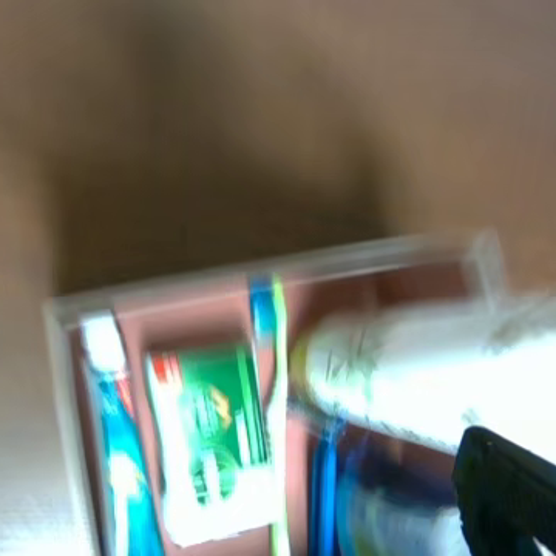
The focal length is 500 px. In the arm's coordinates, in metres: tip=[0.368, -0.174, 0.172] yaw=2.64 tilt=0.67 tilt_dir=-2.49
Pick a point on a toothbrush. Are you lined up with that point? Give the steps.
Toothbrush: at (133, 522)
Spot straight below the gripper: (98, 388)
Error right in the image: about 0.021 m
Error up in the image: about -0.071 m
Image right, in the arm's axes = (cos(yaw), sin(yaw)) = (cos(2.64), sin(2.64)) = (-0.877, 0.481)
Image up, in the arm's axes = (-sin(yaw), cos(yaw)) = (-0.481, -0.877)
Move = error right * image right + error up * image up = 0.021 * (-0.877, 0.481) + (-0.071) * (-0.481, -0.877) = (0.016, 0.072) m
New position = tip + move = (0.368, -0.174) + (0.016, 0.072) = (0.384, -0.102) m
Distance to move = sqrt(0.016^2 + 0.072^2) = 0.074 m
Lined up (within 0.02 m)? 0.074 >= 0.02, so no
